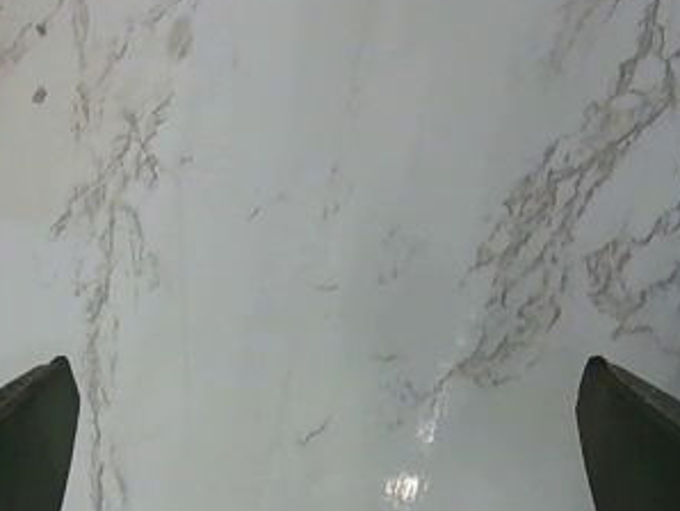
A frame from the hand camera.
line length the spot at pixel (263,185) to the spot at pixel (5,144) (mm): 167
est. distance the spot at pixel (644,188) to the spot at pixel (389,236) (mm): 63
distance between the spot at pixel (281,386) and the spot at pixel (640,459) (mm): 123
depth difference (the spot at pixel (5,144) farther than the spot at pixel (608,450)) (mm): 224
greater camera distance (the spot at pixel (644,188), the spot at pixel (263,185)): spot at pixel (263,185)
closest to lens, the spot at pixel (389,236) or the spot at pixel (640,459): spot at pixel (640,459)
